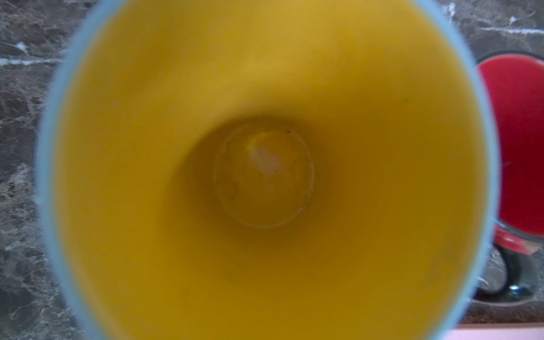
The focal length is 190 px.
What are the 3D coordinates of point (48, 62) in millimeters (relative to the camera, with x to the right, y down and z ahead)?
(-197, -90, 169)

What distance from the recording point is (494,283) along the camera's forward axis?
18.2cm

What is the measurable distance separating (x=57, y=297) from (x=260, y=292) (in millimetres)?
188

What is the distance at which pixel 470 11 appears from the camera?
0.726 feet

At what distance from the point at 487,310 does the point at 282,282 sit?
0.783ft

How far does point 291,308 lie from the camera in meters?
0.057

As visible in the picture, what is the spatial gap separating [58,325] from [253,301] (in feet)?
0.627

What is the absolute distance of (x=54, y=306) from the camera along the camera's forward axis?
14.6 cm

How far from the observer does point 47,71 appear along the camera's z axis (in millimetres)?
168

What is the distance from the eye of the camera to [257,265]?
0.078 m

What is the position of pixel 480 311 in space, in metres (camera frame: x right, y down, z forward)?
(0.193, 0.121, 0.174)

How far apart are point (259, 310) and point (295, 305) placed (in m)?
0.011

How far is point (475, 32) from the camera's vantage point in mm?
218

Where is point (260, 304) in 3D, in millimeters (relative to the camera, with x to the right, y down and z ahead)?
(-3, 39, 59)

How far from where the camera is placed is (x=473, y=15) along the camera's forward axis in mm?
221

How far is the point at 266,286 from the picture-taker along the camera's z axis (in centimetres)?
6.7
